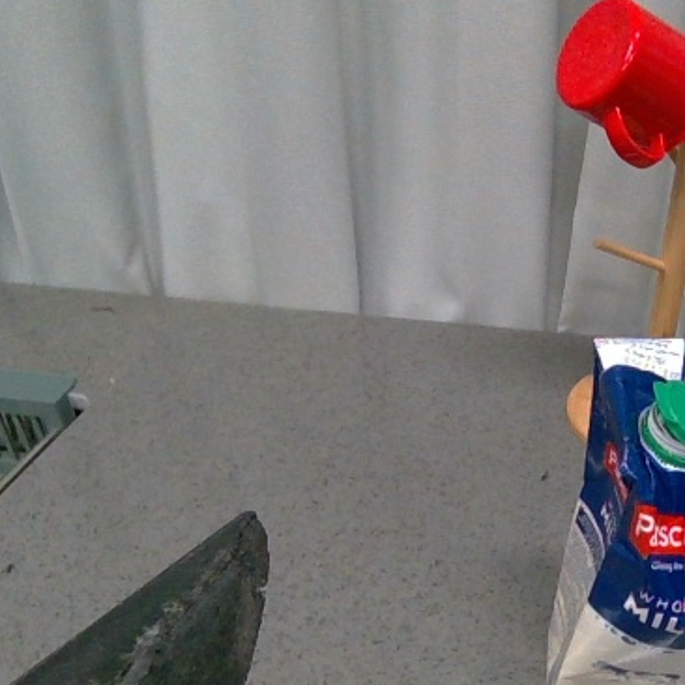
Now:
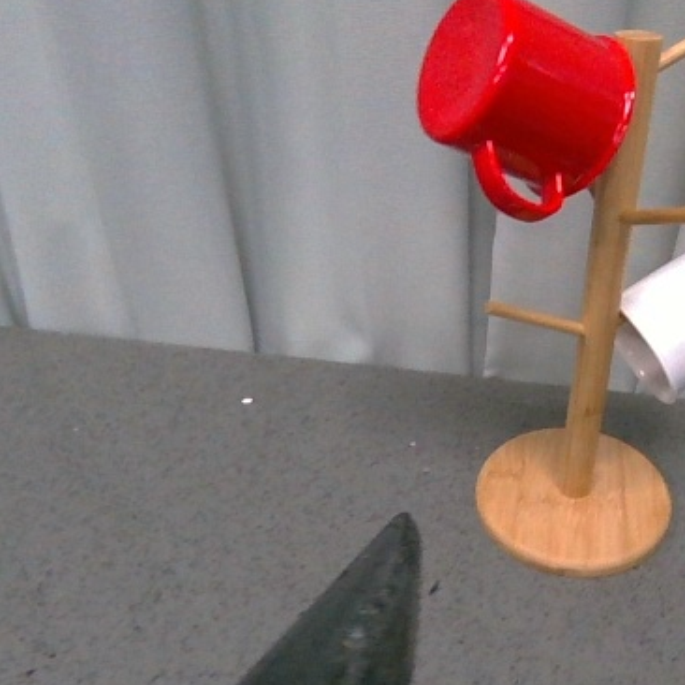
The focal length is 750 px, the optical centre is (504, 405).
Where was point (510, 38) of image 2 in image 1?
[637, 34]
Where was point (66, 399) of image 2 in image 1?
[213, 347]
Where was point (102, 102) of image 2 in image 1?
[255, 100]
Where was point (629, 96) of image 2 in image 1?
out of view
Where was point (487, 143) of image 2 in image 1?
[615, 108]
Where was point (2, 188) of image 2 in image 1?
[160, 174]
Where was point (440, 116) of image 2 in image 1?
[579, 89]
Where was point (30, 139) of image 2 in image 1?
[190, 133]
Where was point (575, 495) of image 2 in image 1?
hidden
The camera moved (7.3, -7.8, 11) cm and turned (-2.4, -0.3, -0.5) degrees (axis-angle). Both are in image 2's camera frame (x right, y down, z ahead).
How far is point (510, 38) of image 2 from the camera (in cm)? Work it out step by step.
In image 1: (637, 34)
Lens distortion: small
With the camera's turn undone = (637, 34) rotated by (2.4, 0.3, 0.5) degrees = (647, -5)
Disparity in x = 647 - 510 = 137 px
Pixels from centre = 647 - 504 = 143 px
Depth = (focal length × move right - pixels from centre × move ahead) / disparity = (750 × 7.3 - 143 × 11) / 137 = (5475 - 1573) / 137 = 3902 / 137 = 28.5 cm
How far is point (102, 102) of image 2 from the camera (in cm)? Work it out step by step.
In image 1: (255, 100)
Lens distortion: small
With the camera's turn undone = (255, 100) rotated by (2.4, 0.3, 0.5) degrees = (258, 61)
Disparity in x = 258 - 102 = 156 px
Pixels from centre = 258 - 504 = -246 px
Depth = (focal length × move right - pixels from centre × move ahead) / disparity = (750 × 7.3 - (-246) × 11) / 156 = (5475 - (-2706)) / 156 = 8181 / 156 = 52.4 cm
